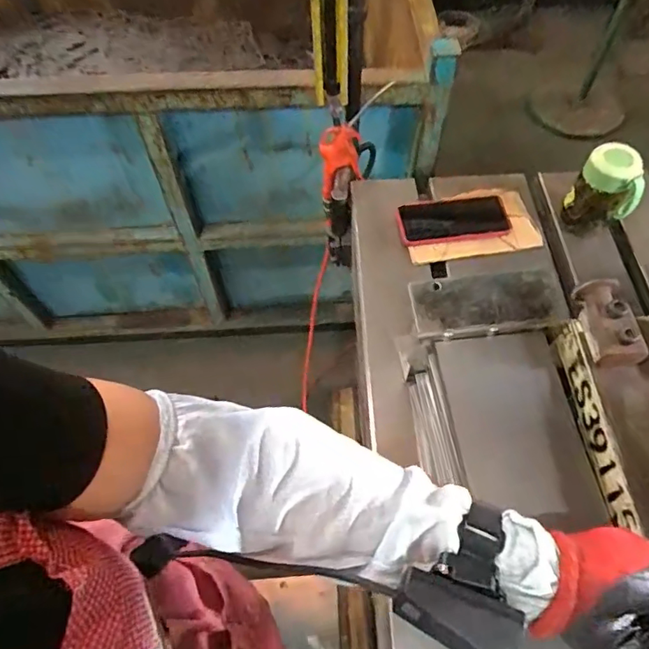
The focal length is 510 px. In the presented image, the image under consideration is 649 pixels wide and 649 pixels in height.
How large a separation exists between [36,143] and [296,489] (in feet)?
3.69

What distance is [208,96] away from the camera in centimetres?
97.9

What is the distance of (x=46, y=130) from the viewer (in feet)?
3.56

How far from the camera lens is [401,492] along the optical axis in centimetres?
33.1

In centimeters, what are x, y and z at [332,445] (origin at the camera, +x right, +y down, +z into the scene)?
(0.5, 8.2, 34.5)

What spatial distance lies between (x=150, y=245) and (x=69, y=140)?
31.7 cm

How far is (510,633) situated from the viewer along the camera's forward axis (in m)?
0.27

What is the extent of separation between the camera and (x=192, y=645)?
48.1cm

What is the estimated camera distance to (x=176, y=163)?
117.4 cm

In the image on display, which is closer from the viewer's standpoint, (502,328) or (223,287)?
(502,328)

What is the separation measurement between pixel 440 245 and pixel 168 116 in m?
0.63

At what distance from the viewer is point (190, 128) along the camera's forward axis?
1.07 metres

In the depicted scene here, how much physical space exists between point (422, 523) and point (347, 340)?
5.086 feet

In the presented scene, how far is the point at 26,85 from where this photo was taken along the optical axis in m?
0.95

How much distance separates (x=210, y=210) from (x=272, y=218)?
0.522ft

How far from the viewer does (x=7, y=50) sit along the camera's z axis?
67.23 inches

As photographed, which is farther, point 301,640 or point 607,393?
point 301,640

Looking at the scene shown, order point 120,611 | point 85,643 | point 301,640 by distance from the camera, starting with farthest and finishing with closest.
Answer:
point 301,640
point 120,611
point 85,643

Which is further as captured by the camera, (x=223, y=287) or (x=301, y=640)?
(x=223, y=287)

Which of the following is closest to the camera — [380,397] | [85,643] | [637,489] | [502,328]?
[85,643]

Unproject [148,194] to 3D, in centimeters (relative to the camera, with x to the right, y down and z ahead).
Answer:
(-42.2, -31.2, 122.5)

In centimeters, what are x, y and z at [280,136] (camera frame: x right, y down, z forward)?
(-9.4, -40.3, 109.5)

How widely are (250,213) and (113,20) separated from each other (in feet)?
3.37
